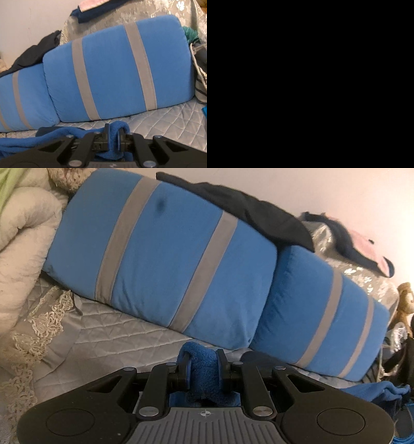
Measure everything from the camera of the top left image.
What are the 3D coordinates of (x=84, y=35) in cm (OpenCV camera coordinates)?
(-8.5, -21.8, 53.2)

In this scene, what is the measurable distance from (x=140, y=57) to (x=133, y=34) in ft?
0.274

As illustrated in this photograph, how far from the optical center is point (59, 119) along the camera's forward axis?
0.551 m

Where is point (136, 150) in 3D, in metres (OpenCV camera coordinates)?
(0.020, 0.040, 0.067)

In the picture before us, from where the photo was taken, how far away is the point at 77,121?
20.32 inches

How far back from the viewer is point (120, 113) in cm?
44.9

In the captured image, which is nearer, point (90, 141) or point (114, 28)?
point (90, 141)

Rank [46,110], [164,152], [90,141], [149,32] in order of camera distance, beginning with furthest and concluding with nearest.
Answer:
[46,110] > [149,32] > [90,141] > [164,152]

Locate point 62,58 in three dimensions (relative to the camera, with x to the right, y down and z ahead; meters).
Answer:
(-0.160, -0.100, 0.466)

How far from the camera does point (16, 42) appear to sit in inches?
30.76

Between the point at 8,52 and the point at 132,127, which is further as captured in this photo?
the point at 8,52

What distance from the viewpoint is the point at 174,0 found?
40.2 centimetres

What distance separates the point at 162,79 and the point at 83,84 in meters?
0.274

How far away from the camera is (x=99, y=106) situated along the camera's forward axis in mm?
453

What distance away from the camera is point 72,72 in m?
0.455

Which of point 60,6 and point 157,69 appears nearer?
point 157,69

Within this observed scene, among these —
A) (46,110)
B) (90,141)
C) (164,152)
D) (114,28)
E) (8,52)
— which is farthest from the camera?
(8,52)

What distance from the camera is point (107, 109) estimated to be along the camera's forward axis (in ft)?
1.481

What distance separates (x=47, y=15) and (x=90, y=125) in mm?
723

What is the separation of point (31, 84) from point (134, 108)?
0.461 m

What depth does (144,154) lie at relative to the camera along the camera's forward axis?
60 mm

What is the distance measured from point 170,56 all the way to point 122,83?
0.611 ft

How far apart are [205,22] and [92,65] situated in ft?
1.508
